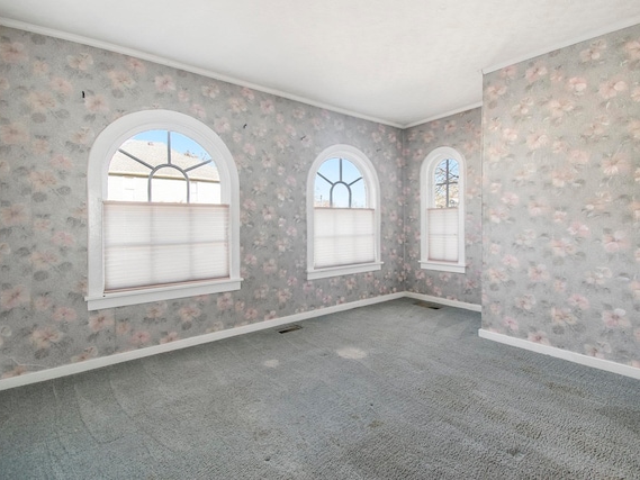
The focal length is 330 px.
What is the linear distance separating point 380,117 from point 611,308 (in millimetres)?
3508

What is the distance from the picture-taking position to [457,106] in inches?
174

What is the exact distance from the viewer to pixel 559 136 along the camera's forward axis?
114 inches

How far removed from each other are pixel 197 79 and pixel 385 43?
71.9 inches

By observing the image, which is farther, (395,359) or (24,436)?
(395,359)

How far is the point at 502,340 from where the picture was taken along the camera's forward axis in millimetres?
3303

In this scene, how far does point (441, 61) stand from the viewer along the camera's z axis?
3.14 meters

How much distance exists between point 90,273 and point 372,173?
3643mm

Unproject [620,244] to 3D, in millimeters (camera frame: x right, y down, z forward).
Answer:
(2353, 36, 2613)

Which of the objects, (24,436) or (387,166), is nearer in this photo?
(24,436)

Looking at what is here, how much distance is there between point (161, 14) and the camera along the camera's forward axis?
2.45m

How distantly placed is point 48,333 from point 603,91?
15.8 ft

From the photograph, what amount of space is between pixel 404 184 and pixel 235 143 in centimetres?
284

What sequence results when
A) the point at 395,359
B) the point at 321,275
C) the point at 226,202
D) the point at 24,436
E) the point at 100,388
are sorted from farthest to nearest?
the point at 321,275, the point at 226,202, the point at 395,359, the point at 100,388, the point at 24,436

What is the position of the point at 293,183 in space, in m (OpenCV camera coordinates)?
(-0.32, -0.68, 4.02)

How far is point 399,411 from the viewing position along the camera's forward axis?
2.13 metres

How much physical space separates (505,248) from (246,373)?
8.76 ft

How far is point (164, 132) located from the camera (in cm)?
319

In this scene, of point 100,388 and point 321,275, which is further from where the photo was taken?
point 321,275

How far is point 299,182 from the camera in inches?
161

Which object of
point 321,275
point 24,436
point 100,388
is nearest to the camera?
point 24,436

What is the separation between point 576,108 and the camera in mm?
2791

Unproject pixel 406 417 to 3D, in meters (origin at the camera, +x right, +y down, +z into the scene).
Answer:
(0.54, 1.10, 2.07)
